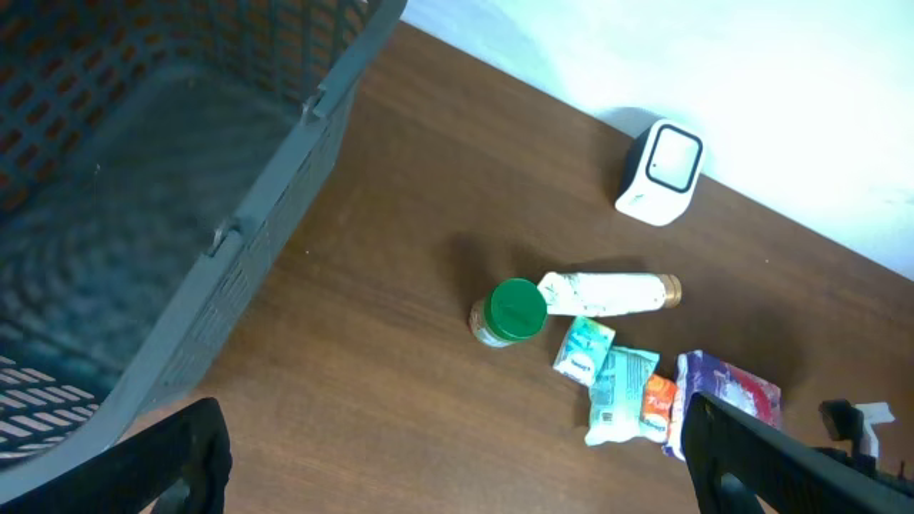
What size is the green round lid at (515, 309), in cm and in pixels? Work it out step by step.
Real size ≈ 6.8 cm
Opposite edges: (484, 309), (546, 309)
Size in pixels = 546 - 484 = 62 px
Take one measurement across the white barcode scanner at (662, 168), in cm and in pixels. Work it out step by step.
Real size ≈ 14.2 cm
Opposite edges: (644, 220), (678, 123)
Size in pixels = √((678 - 644)² + (220 - 123)²) = 103 px
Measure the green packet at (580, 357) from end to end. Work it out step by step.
Real size ≈ 7.5 cm
Opposite edges: (572, 378), (596, 323)
Size in pixels = √((596 - 572)² + (378 - 323)²) = 60 px
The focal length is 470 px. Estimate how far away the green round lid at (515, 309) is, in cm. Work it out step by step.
Distance from the camera = focal length × real size / size in pixels = 470 × 6.8 / 62 = 51.5 cm
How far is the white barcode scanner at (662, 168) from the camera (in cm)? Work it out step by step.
Distance from the camera = focal length × real size / size in pixels = 470 × 14.2 / 103 = 64.8 cm
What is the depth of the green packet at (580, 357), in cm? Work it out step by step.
Distance from the camera = focal length × real size / size in pixels = 470 × 7.5 / 60 = 58.8 cm
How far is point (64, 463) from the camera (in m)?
0.22
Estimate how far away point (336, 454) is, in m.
0.49
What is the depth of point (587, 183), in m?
0.69
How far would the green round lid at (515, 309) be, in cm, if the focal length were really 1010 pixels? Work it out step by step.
Distance from the camera = focal length × real size / size in pixels = 1010 × 6.8 / 62 = 110.8 cm
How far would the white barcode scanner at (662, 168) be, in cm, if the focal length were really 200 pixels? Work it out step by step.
Distance from the camera = focal length × real size / size in pixels = 200 × 14.2 / 103 = 27.6 cm
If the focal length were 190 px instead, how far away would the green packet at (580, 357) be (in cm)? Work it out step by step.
Distance from the camera = focal length × real size / size in pixels = 190 × 7.5 / 60 = 23.8 cm
